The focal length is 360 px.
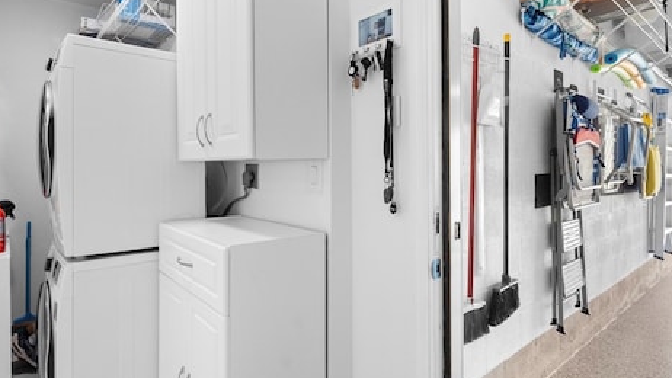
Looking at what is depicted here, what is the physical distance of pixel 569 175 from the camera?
2178 mm

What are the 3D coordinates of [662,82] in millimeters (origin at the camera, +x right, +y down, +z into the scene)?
(2412, -821, 3017)

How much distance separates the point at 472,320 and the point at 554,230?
0.92 meters

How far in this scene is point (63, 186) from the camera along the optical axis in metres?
1.33

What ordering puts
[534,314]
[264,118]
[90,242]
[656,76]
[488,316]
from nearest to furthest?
[264,118], [90,242], [488,316], [534,314], [656,76]

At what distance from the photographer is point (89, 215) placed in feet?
4.56

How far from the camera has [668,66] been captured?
9.43 ft

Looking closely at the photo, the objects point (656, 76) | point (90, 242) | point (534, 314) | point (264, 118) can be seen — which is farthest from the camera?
point (656, 76)

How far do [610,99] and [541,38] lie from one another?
1072 mm

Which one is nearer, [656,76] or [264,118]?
[264,118]

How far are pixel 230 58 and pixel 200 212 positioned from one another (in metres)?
0.86

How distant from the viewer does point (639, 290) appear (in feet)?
11.1

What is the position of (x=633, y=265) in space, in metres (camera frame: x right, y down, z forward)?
(2.39, 0.61, 3.33)

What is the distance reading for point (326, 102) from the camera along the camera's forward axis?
1325mm

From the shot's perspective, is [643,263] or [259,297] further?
[643,263]

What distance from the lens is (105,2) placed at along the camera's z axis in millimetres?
2880

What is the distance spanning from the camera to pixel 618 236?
3151 mm

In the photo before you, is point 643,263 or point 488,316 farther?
point 643,263

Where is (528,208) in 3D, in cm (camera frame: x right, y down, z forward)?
(105, 10, 217)

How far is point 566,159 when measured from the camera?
84.8 inches

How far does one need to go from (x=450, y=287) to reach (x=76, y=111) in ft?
5.14

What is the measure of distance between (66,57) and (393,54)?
1.31 metres

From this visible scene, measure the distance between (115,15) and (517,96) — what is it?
2492 millimetres
